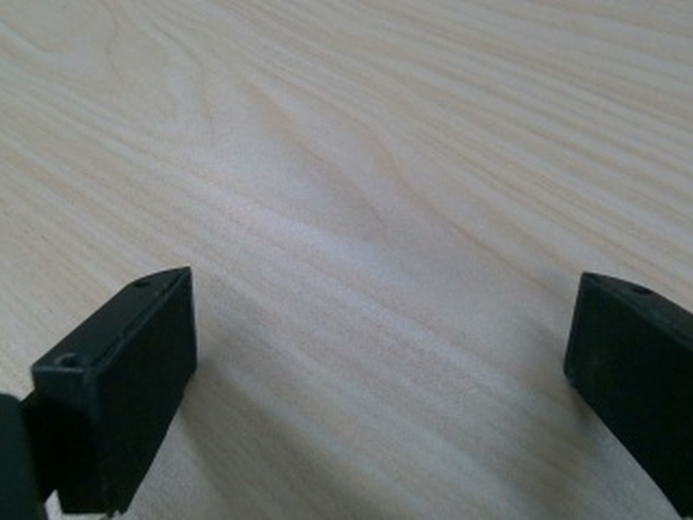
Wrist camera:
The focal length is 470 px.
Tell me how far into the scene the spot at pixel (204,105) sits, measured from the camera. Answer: Maybe 139 millimeters.
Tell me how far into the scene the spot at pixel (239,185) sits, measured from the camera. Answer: Maybe 126 millimeters.
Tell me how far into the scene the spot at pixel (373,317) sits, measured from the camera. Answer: Maybe 108 millimeters.
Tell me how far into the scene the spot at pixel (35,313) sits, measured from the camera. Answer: Maybe 107 millimeters.
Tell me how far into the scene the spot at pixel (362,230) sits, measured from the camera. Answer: Maybe 120 millimeters.
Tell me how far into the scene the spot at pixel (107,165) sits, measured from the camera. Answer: Maybe 128 millimeters.
